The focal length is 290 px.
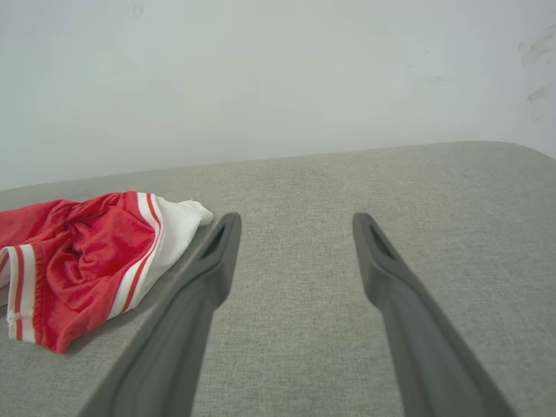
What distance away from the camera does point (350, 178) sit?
0.355 m

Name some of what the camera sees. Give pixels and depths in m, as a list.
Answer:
- garment (69, 254): 0.247 m

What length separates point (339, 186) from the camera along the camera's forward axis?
339 millimetres

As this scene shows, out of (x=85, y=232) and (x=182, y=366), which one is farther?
(x=85, y=232)

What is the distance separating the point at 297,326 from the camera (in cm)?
19.9

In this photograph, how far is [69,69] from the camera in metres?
0.587

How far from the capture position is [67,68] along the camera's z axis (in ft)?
1.918

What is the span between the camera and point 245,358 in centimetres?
18.8

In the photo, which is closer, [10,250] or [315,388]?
[315,388]

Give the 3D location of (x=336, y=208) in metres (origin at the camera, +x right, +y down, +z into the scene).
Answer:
(0.063, 0.000, 0.302)

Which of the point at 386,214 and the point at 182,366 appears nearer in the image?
the point at 182,366

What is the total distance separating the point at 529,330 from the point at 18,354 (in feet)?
1.198

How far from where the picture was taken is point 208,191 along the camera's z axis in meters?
0.379

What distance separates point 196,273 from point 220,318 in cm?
14.6

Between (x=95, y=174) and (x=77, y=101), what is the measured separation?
17.7 cm

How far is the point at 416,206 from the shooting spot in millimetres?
286

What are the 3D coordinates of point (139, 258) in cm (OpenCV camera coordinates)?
(-11.3, 4.1, 23.9)
